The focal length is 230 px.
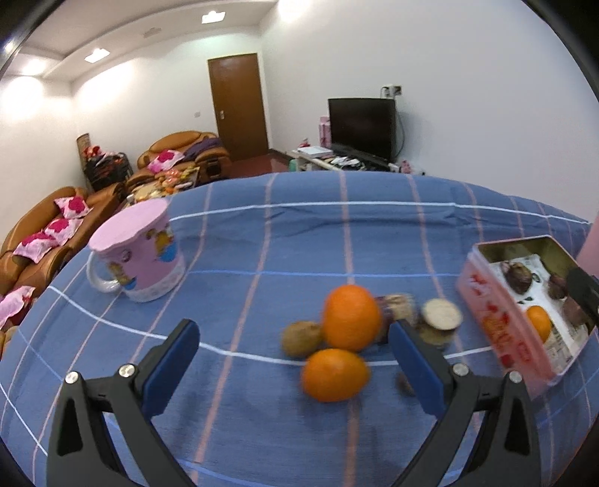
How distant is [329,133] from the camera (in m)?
1.89

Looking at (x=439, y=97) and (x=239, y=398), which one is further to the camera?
(x=439, y=97)

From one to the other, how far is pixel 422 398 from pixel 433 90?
1535 millimetres

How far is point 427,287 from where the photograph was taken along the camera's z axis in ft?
0.63

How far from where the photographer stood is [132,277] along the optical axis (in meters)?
0.19

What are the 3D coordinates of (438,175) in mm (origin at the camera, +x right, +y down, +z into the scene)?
(894, -494, 1142)

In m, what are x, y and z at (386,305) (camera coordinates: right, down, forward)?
(0.065, 0.034, 0.146)

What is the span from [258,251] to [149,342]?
0.495 feet

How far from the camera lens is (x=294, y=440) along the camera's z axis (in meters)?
0.10

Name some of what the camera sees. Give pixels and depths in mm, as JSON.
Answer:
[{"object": "pink ceramic-looking mug", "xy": [140, 259], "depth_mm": 184}]

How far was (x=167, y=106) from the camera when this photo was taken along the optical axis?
2865 millimetres

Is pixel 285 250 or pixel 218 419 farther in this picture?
pixel 285 250

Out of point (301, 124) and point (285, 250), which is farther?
point (301, 124)

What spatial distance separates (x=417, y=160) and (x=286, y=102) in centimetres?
243.0

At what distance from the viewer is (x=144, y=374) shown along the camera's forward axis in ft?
0.20

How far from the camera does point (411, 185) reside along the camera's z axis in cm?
24.6

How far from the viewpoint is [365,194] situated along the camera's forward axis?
0.822 feet

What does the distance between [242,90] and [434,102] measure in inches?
140.66
